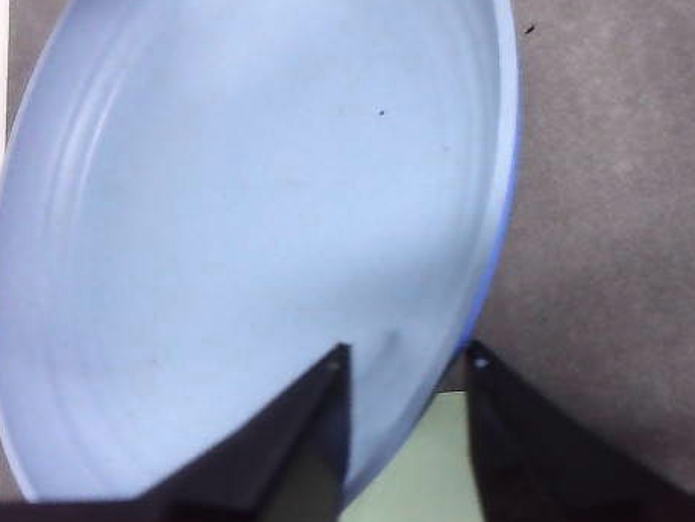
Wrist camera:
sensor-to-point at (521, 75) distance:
13.6 inches.
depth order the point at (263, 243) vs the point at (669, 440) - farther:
The point at (669, 440).
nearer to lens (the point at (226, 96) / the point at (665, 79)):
The point at (226, 96).
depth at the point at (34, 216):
9.3 inches.
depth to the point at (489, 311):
13.6 inches.
